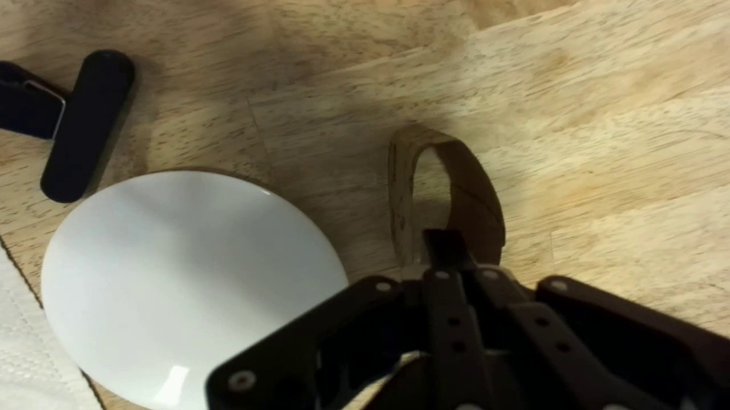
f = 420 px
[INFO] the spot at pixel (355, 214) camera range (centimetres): 25
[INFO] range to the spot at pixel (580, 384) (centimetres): 8
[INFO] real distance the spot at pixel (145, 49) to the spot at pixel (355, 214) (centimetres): 14
